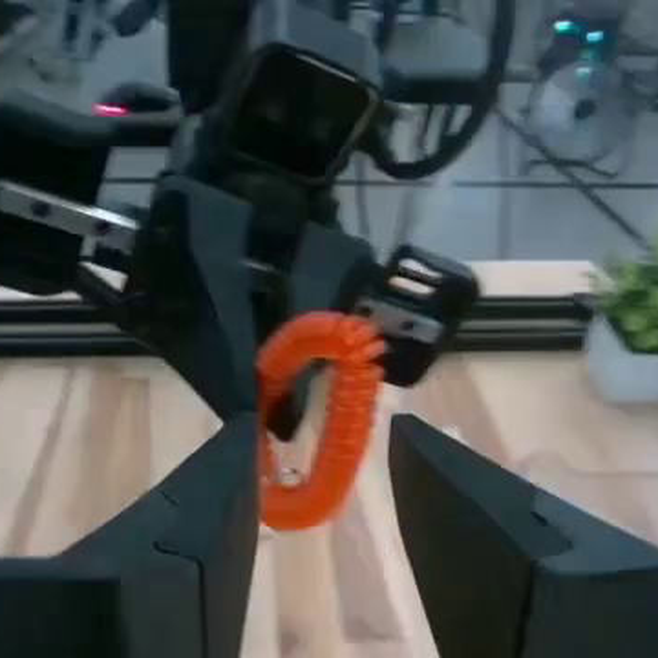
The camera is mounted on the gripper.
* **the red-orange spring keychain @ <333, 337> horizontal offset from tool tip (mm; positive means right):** 4
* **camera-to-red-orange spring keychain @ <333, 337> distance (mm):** 138
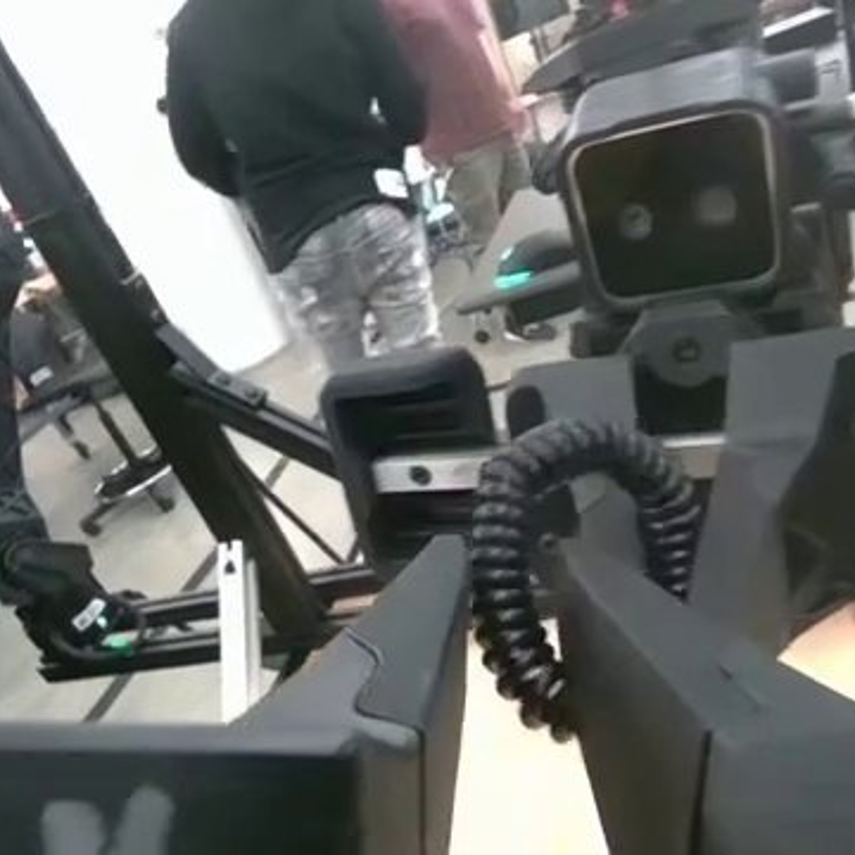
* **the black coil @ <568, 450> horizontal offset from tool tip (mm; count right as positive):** 10
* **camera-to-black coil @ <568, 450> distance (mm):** 119
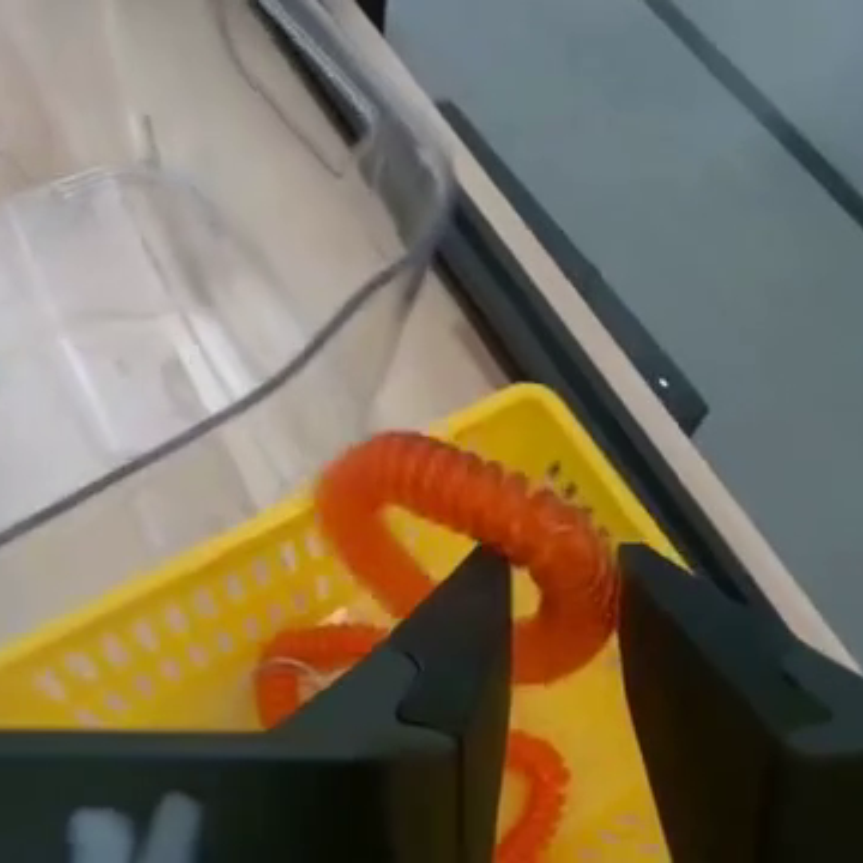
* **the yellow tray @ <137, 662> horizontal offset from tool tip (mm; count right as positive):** -90
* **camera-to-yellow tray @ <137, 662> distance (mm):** 174
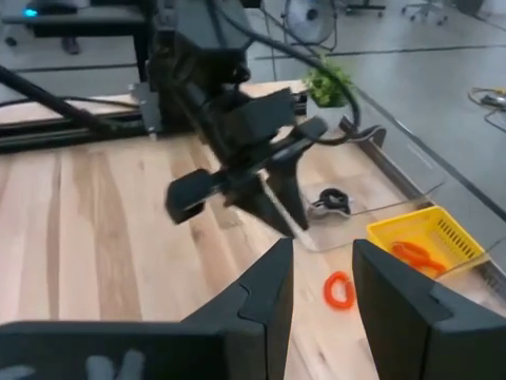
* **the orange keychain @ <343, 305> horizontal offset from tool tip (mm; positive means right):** 60
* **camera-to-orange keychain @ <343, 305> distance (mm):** 466
